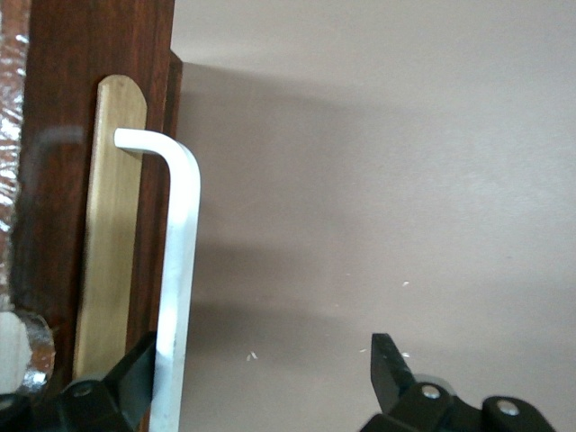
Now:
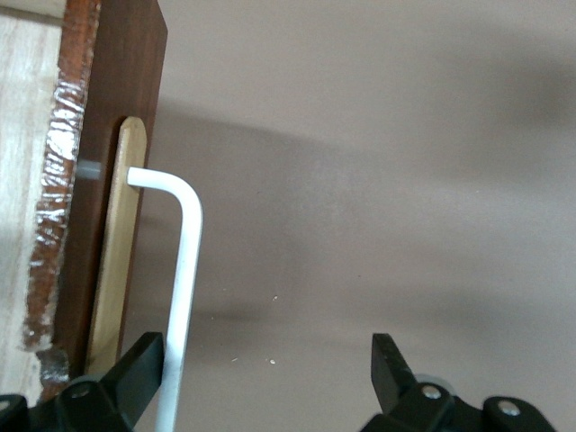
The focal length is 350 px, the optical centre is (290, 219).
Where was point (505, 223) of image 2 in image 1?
out of view
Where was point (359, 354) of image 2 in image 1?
[513, 350]
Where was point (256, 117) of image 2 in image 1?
[374, 83]
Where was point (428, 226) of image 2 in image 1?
out of view
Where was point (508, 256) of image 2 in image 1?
out of view
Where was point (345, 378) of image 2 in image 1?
[496, 378]
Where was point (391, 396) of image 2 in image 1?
on the gripper
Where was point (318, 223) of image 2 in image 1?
[453, 197]
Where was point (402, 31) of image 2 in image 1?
out of view
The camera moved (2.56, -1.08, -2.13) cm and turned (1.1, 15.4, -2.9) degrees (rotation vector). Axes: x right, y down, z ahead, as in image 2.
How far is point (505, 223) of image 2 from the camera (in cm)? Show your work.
In image 1: out of view, so can't triangulate
Estimated depth ≈ 32.9 cm
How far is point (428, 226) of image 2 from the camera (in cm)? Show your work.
In image 1: out of view, so can't triangulate
Estimated depth ≈ 31.9 cm
